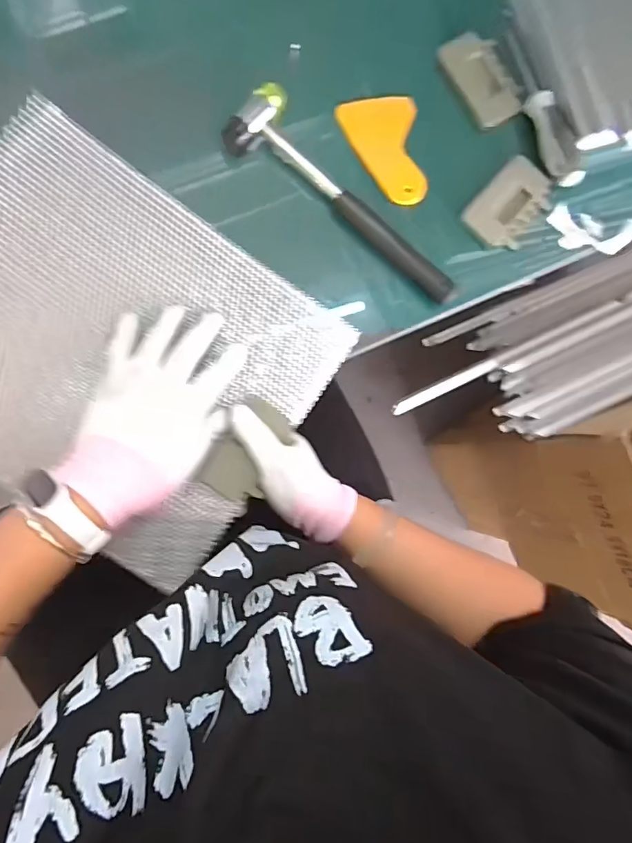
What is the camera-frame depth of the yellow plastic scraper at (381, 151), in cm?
44.0
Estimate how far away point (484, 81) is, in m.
0.446
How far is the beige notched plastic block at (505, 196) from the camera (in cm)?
44.1
